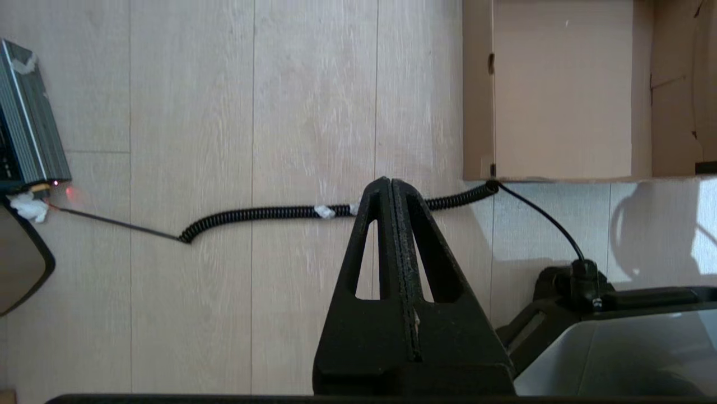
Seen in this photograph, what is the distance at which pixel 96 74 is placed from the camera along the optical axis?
0.62 metres

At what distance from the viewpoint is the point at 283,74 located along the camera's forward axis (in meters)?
0.62

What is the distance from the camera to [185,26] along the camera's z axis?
61.3 centimetres

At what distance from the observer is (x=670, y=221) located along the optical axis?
0.64 metres

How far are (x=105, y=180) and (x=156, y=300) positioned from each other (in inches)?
8.81

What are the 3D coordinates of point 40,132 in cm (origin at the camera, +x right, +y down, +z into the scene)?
(-49.3, -12.3, 59.3)

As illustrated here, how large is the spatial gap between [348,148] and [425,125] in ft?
0.45

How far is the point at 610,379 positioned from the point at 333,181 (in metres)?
0.46

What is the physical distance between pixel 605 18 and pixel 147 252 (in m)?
0.88

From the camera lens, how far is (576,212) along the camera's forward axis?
63.7cm

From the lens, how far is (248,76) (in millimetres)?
621

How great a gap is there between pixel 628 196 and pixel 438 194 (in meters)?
0.34

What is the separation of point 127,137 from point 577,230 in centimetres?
79.0

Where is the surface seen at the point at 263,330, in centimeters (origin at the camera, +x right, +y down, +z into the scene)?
(-15.4, 21.0, 64.7)

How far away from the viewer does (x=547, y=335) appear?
1.349 feet

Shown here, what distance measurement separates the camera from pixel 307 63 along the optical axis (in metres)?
0.62

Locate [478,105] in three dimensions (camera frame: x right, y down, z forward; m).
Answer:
(0.190, -0.156, 0.550)

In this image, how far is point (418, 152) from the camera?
0.63m
